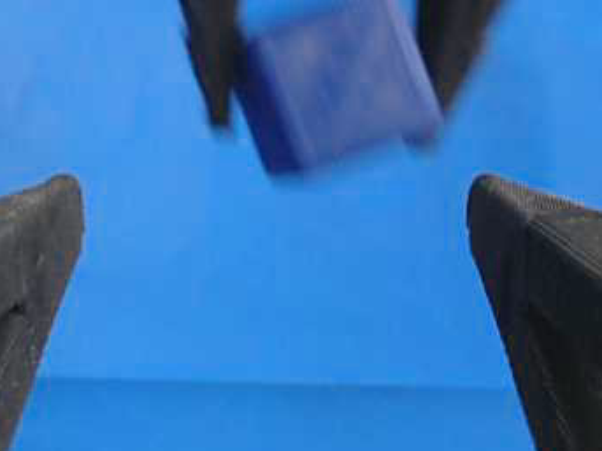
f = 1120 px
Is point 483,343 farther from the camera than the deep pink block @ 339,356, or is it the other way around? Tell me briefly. I don't see any deep pink block in this image.
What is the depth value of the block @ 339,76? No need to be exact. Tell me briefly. I'd say 19 cm.
